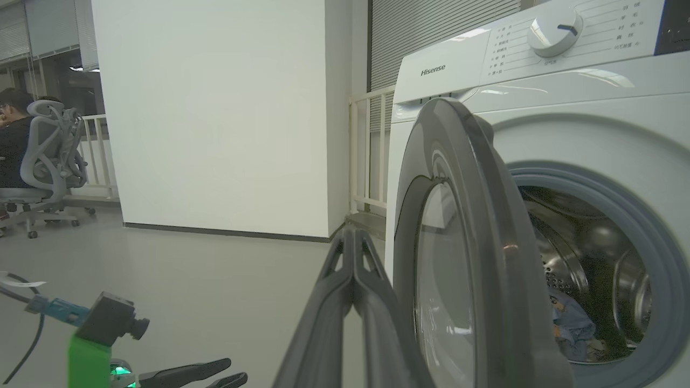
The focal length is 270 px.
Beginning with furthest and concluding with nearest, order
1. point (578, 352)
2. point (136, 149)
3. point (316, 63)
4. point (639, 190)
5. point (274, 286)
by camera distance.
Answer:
point (136, 149) → point (316, 63) → point (274, 286) → point (578, 352) → point (639, 190)

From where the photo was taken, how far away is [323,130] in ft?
5.23

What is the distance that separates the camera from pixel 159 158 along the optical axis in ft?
5.96

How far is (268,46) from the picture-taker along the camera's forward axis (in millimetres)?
1559

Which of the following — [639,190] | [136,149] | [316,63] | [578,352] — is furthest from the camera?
[136,149]

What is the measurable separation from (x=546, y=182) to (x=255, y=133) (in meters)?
1.64

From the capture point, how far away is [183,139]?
178.6 centimetres

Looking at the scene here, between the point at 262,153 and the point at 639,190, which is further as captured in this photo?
the point at 262,153

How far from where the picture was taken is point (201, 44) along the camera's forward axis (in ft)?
5.33

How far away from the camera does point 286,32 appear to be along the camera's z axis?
1.52m

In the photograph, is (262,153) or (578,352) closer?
(578,352)

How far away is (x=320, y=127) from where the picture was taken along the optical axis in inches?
63.08

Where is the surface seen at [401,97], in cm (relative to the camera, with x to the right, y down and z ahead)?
(10.9, -18.8, 51.4)

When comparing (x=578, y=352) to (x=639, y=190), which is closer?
(x=639, y=190)

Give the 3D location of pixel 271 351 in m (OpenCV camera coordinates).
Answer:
(-0.239, 0.505, 0.840)

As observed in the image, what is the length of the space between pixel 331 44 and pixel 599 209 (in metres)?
1.60

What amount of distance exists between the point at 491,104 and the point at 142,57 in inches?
86.42

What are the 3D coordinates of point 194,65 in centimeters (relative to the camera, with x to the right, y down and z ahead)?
(-97.5, -82.9, 166.4)

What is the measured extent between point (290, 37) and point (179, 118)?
3.050 ft

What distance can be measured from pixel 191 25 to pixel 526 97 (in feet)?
6.50

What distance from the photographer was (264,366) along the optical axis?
78.5 cm

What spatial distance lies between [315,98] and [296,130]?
0.22 m

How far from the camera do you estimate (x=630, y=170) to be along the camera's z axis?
0.26 meters
